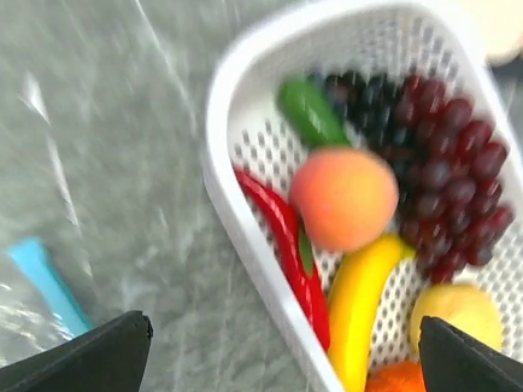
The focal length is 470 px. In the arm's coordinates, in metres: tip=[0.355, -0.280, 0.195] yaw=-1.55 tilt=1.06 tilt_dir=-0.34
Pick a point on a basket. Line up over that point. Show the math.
Basket: pixel (393, 29)
Going straight down, the gripper lands at: (142, 311)
Gap right in the picture ≈ 0.157 m
Gap up in the picture ≈ 0.209 m
Picture right, in the arm's axes = (cos(yaw), sin(yaw)) = (cos(-1.55), sin(-1.55)) = (0.021, -1.000)
Picture up, in the arm's axes = (-sin(yaw), cos(yaw)) = (1.000, 0.021)
Move = gap right * picture right + gap up * picture up = 0.157 * (0.021, -1.000) + 0.209 * (1.000, 0.021) = (0.212, -0.153) m
Goal = tip + move = (0.355, -0.280) + (0.212, -0.153) = (0.567, -0.433) m
Distance to move = sqrt(0.212^2 + (-0.153)^2) = 0.261 m
Lined up already (within 0.02 m)? 0.261 >= 0.02, so no
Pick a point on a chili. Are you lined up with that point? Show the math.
Chili: pixel (297, 258)
Going straight down, the gripper lands at: (142, 311)
Gap right in the picture ≈ 0.095 m
Gap up in the picture ≈ 0.037 m
Picture right, in the arm's axes = (cos(yaw), sin(yaw)) = (cos(-1.55), sin(-1.55)) = (0.021, -1.000)
Picture up, in the arm's axes = (-sin(yaw), cos(yaw)) = (1.000, 0.021)
Move = gap right * picture right + gap up * picture up = 0.095 * (0.021, -1.000) + 0.037 * (1.000, 0.021) = (0.039, -0.094) m
Goal = tip + move = (0.355, -0.280) + (0.039, -0.094) = (0.394, -0.374) m
Distance to move = sqrt(0.039^2 + (-0.094)^2) = 0.102 m
Lined up (within 0.02 m)? 0.102 >= 0.02, so no
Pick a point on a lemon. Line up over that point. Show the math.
Lemon: pixel (465, 306)
Going straight down, the gripper lands at: (142, 311)
Gap right in the picture ≈ 0.227 m
Gap up in the picture ≈ 0.004 m
Picture right, in the arm's axes = (cos(yaw), sin(yaw)) = (cos(-1.55), sin(-1.55)) = (0.021, -1.000)
Picture up, in the arm's axes = (-sin(yaw), cos(yaw)) = (1.000, 0.021)
Move = gap right * picture right + gap up * picture up = 0.227 * (0.021, -1.000) + 0.004 * (1.000, 0.021) = (0.009, -0.227) m
Goal = tip + move = (0.355, -0.280) + (0.009, -0.227) = (0.364, -0.507) m
Distance to move = sqrt(0.009^2 + (-0.227)^2) = 0.227 m
Lined up already (within 0.02 m)? 0.227 >= 0.02, so no
